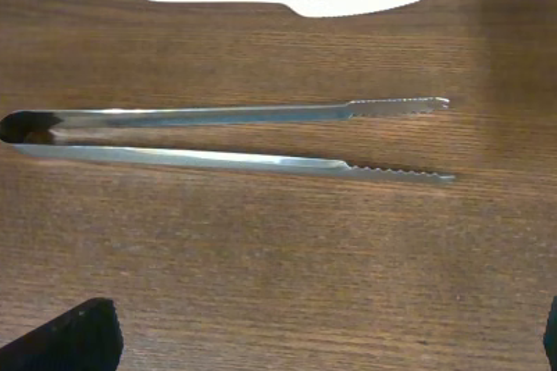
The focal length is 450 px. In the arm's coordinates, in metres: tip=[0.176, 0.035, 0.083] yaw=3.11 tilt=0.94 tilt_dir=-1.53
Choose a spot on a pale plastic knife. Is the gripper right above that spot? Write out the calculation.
Pale plastic knife: at (317, 2)
Spot straight below the gripper: (356, 355)
Error right in the picture ≈ -0.021 m
Error up in the picture ≈ 0.192 m
Picture right, in the arm's axes = (cos(yaw), sin(yaw)) = (cos(3.11), sin(3.11)) = (-1.000, 0.032)
Picture up, in the arm's axes = (-sin(yaw), cos(yaw)) = (-0.032, -1.000)
Move = error right × picture right + error up × picture up = -0.021 × (-1.000, 0.032) + 0.192 × (-0.032, -1.000) = (0.015, -0.193) m
Goal = tip + move = (0.176, 0.035) + (0.015, -0.193) = (0.191, -0.158) m
Distance to move = √(0.015² + (-0.193)²) = 0.194 m
Lined up (within 0.02 m)? 0.194 ≥ 0.02, so no
